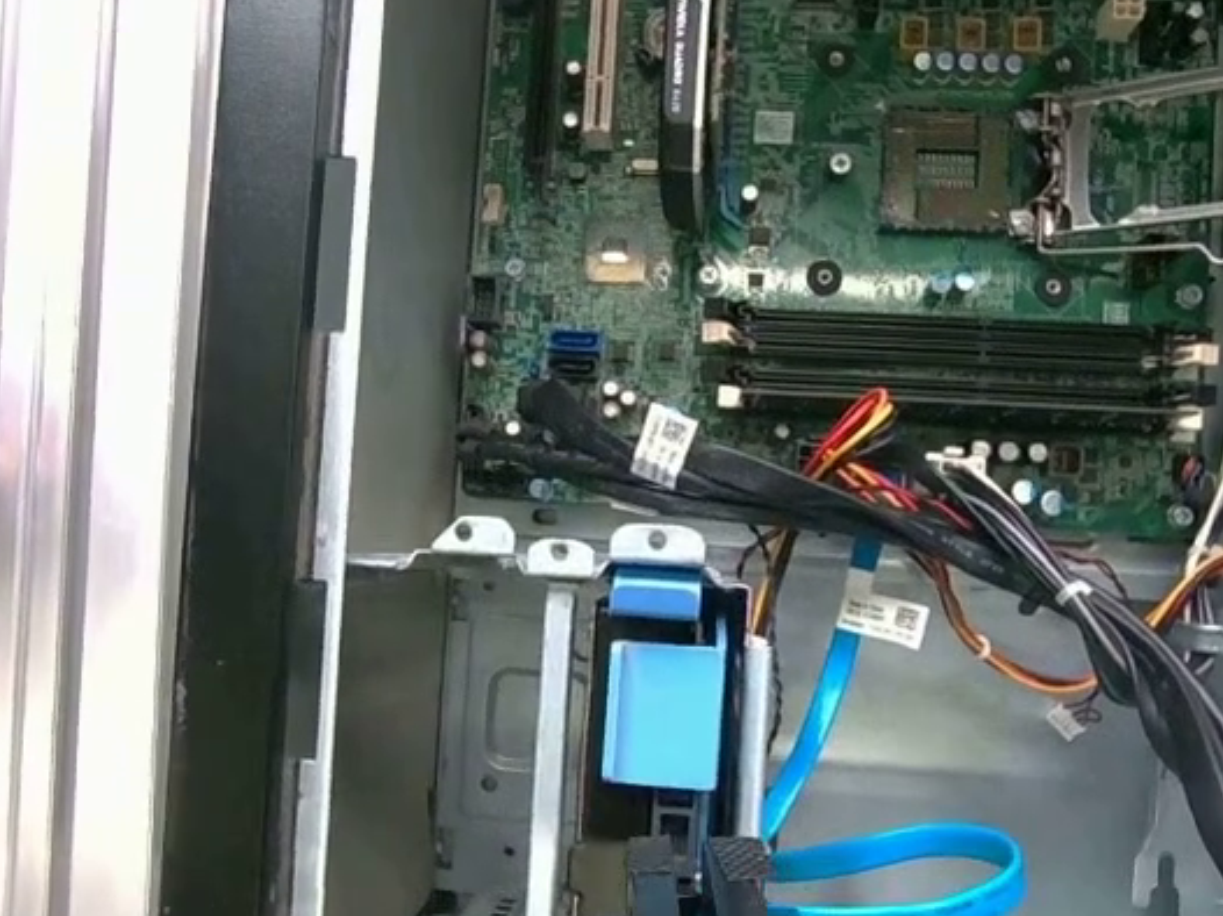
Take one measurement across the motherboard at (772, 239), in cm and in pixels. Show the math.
Physical size ≈ 23.4 cm
Edge pixels: (477, 233), (1200, 249)
Apparent size = √((1200 − 477)² + (249 − 233)²) = 723 px
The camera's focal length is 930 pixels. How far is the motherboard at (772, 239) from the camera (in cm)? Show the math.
Distance = focal length × physical size / apparent size = 930 × 23.4 / 723 = 30.1 cm
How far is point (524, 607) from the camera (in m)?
0.328
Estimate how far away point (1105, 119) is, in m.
0.302
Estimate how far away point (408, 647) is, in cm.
28.4
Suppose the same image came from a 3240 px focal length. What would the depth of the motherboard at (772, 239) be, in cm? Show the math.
Distance = focal length × physical size / apparent size = 3240 × 23.4 / 723 = 104.9 cm
